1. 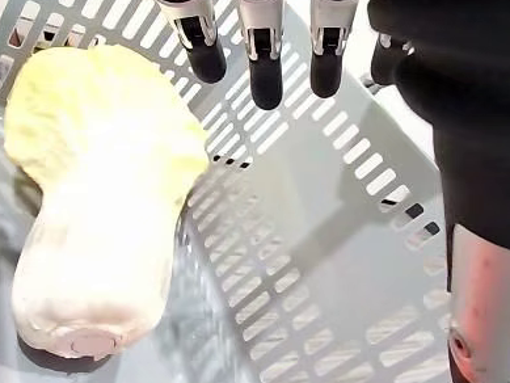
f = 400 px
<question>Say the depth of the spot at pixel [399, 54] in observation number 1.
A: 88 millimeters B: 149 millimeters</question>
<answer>B: 149 millimeters</answer>
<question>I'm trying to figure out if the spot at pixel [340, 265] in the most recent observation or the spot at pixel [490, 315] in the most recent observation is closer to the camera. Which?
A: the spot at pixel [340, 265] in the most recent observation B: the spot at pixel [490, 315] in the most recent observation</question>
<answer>B: the spot at pixel [490, 315] in the most recent observation</answer>
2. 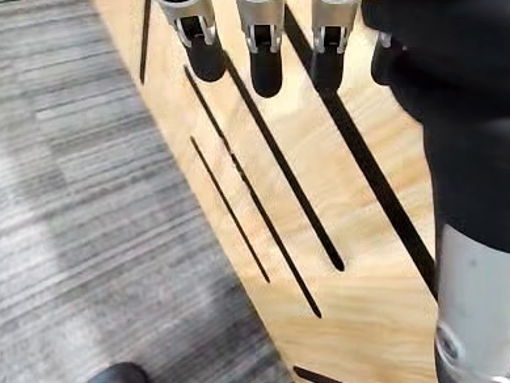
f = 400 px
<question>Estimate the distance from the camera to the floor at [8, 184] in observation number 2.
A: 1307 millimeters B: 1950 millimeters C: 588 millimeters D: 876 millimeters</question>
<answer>C: 588 millimeters</answer>
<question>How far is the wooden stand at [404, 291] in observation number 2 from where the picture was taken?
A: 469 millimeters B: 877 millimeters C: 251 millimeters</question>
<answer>C: 251 millimeters</answer>
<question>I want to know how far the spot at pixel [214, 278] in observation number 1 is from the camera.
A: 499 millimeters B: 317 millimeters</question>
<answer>B: 317 millimeters</answer>
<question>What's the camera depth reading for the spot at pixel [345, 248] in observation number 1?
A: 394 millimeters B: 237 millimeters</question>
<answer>B: 237 millimeters</answer>
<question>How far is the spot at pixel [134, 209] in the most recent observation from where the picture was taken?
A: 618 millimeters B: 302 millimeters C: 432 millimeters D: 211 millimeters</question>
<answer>A: 618 millimeters</answer>
